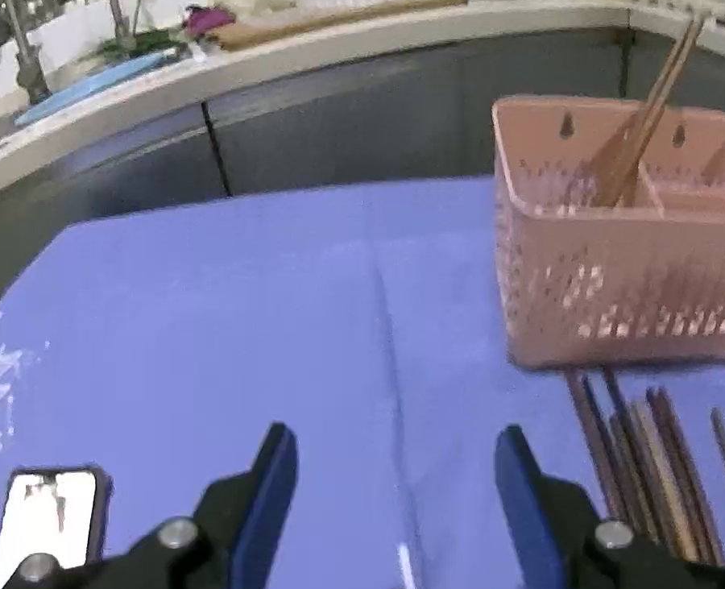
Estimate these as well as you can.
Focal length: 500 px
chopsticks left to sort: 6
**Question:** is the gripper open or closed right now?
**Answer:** The gripper is open.

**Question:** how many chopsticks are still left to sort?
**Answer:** There are 6 chopsticks left to sort.

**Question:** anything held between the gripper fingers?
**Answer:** nothing, it's empty

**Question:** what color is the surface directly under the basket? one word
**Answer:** Blue

**Question:** Which is nearer in depth, the blue cloth at <242, 330> or the phone at <49, 524>?
**Answer:** the phone

